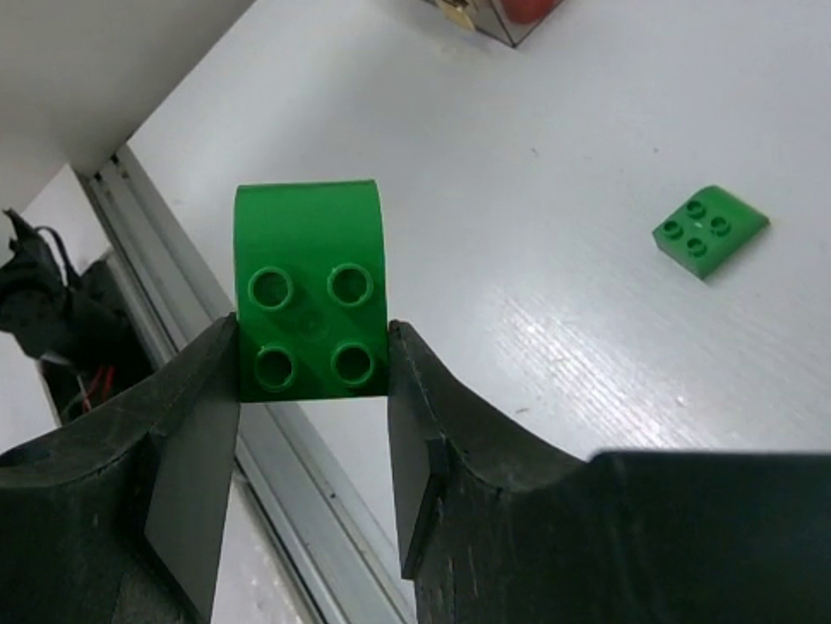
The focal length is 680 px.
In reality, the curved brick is 1.2 in wide.
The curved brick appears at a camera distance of 5.6 in.
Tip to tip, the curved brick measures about 1.8 in.
